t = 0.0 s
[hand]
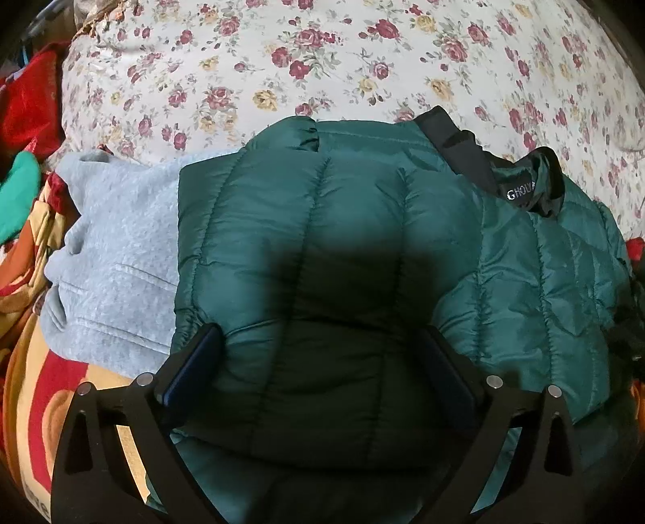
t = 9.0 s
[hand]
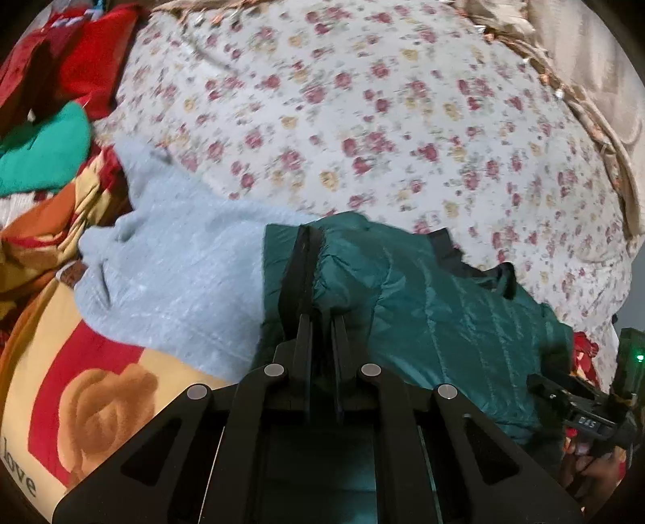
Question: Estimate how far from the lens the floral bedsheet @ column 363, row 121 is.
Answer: 29.0cm

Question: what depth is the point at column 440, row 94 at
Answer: 26.2cm

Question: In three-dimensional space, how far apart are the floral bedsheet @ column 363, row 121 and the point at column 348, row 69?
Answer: 8.9cm

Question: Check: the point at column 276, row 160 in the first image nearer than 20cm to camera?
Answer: yes

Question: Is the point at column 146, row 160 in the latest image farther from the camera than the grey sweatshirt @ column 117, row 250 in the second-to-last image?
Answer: yes

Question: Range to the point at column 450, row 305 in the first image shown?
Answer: 9.8cm

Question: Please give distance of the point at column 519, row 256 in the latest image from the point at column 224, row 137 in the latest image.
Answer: 49.2cm

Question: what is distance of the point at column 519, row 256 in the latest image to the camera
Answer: 31.3cm

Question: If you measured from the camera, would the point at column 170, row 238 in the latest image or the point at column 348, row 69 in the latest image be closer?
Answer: the point at column 170, row 238 in the latest image

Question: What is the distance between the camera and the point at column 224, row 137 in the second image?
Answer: 29.6cm

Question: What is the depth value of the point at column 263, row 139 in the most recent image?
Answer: 29.9cm

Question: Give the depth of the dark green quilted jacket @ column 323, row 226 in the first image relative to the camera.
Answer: 11.1cm

